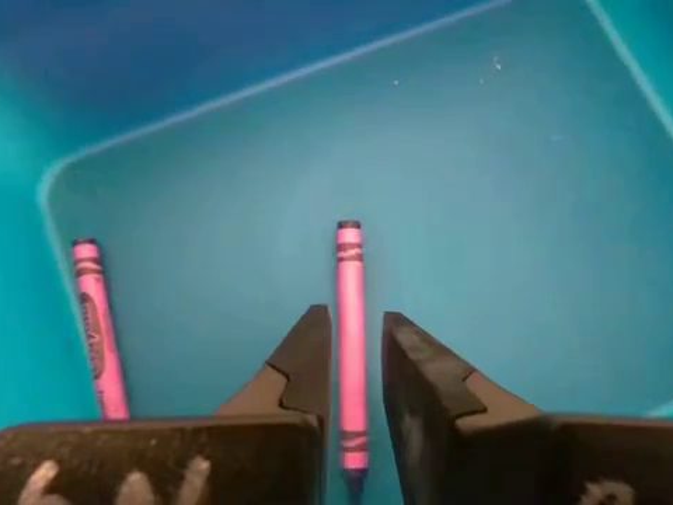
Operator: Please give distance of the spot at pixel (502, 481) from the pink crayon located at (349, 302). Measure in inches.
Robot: Roughly 4.2 in
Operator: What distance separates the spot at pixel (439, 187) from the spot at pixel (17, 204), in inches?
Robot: Roughly 6.1 in
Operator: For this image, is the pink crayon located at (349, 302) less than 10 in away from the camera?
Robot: Yep
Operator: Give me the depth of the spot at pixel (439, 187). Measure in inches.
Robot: Roughly 7.2 in
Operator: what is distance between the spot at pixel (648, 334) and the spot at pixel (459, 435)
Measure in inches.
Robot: Roughly 5.7 in
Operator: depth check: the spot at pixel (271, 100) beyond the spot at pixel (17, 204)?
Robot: Yep
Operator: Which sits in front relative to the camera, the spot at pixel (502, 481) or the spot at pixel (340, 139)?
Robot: The spot at pixel (502, 481)
